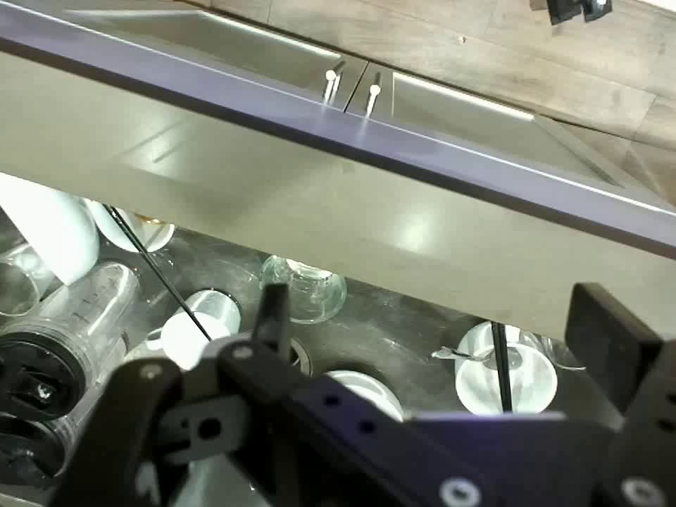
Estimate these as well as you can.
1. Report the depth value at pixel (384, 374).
69.2 cm
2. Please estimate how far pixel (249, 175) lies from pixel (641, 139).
112.2 cm
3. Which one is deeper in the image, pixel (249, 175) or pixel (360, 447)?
pixel (249, 175)
